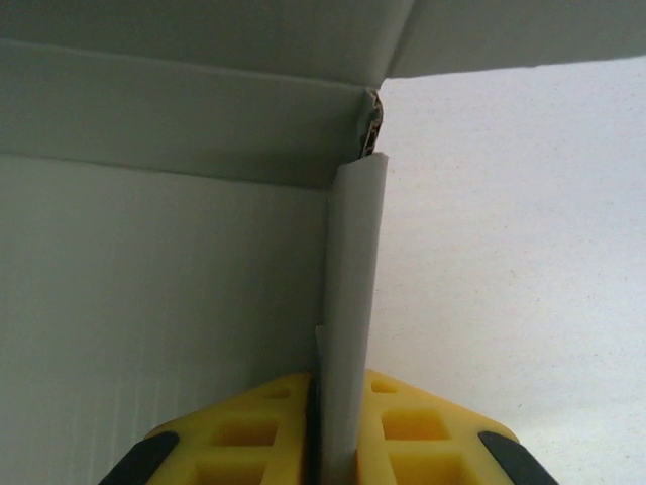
I'd like to know the distance between the spot at pixel 208,348 and the spot at pixel 570,88. [cm] Roughly is fine. Answer: 11 cm
What depth does the camera see the spot at pixel 208,348 at, in cm? Roughly is fine. Answer: 9 cm
I need the actual distance from the spot at pixel 486,234 to the spot at pixel 627,223, not the on-screen one. [cm] Roughly is fine. Answer: 4 cm
need distance the spot at pixel 324,130 to the spot at pixel 257,443
[cm] Roughly is fine. Answer: 7 cm
